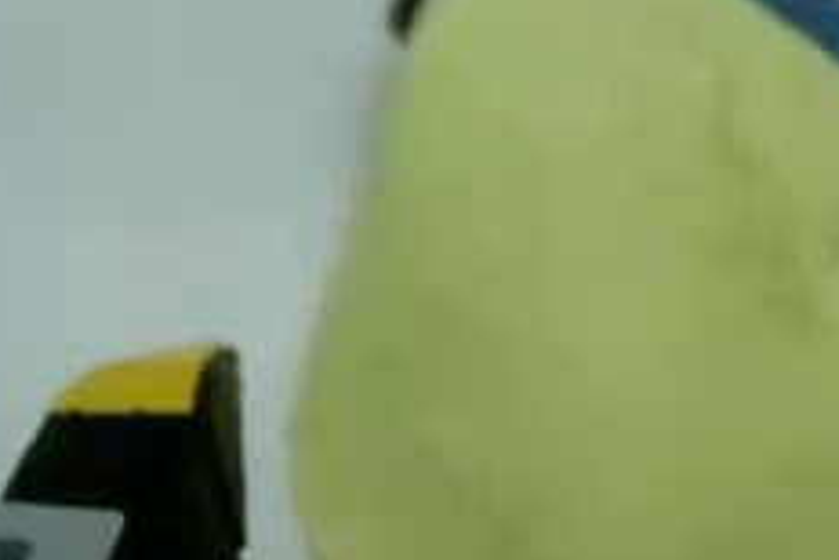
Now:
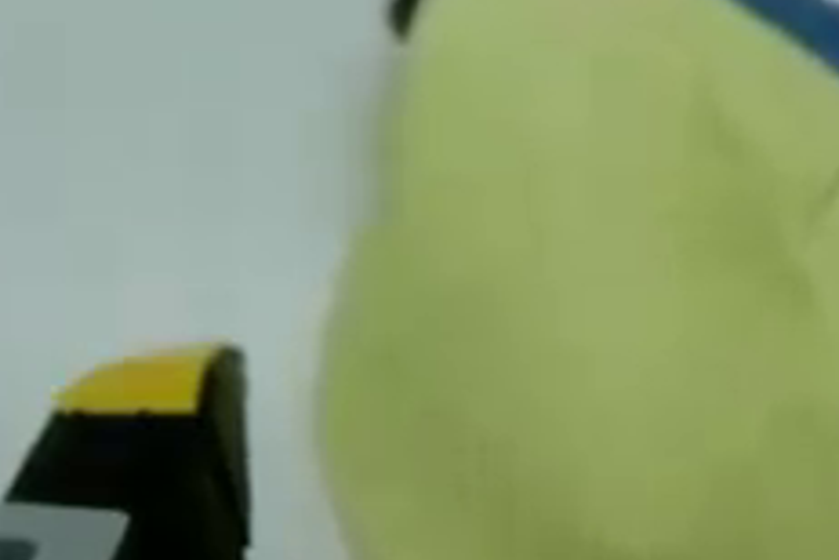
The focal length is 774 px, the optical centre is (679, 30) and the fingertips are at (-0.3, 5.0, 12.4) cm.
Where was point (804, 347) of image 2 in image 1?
[818, 373]
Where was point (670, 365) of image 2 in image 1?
[672, 397]
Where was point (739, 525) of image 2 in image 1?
out of view
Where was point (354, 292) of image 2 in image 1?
[344, 296]
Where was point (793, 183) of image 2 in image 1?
[816, 202]
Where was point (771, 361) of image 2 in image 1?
[782, 387]
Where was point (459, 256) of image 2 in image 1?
[450, 277]
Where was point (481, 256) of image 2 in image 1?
[473, 278]
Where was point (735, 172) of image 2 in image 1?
[750, 186]
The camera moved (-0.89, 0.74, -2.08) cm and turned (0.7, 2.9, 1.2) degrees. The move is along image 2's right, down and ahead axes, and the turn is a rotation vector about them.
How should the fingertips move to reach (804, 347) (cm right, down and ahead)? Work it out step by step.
In image 1: (818, 373)
Lens distortion: too large to triangulate
Depth by eye ≈ 30.5 cm
Right of the camera ≈ 5.3 cm
Down from the camera ≈ 13.4 cm
From the fingertips = (right, down, depth) - fingertips = (5.3, 13.4, 30.5) - (-0.3, 5.0, 12.4) = (5.6, 8.4, 18.1) cm
Between the fingers? no
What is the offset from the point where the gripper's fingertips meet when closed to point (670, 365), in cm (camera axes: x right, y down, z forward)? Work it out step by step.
In image 1: (672, 397)
Lens distortion: too large to triangulate
Depth by eye ≈ 27.6 cm
Right of the camera ≈ -0.4 cm
Down from the camera ≈ 12.8 cm
From the fingertips = (right, down, depth) - fingertips = (-0.4, 12.8, 27.6) - (-0.3, 5.0, 12.4) = (-0.1, 7.8, 15.2) cm
Between the fingers? no
